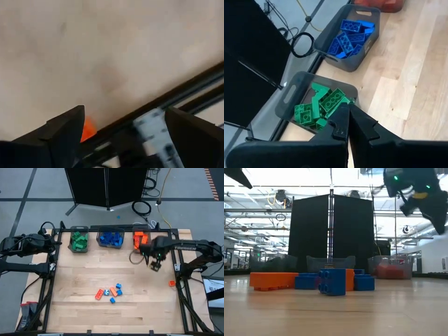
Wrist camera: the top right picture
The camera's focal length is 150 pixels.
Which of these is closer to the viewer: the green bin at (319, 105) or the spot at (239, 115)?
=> Going with the green bin at (319, 105).
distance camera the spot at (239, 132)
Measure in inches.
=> The spot at (239, 132) sits about 62.2 inches away.
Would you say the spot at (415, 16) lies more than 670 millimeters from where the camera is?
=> Nope
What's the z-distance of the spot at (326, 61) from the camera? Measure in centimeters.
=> That's 50.7 centimeters.
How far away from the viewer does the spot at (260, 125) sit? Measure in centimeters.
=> The spot at (260, 125) sits about 154.5 centimeters away.
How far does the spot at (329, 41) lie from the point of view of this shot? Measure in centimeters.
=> About 50.3 centimeters from the camera.
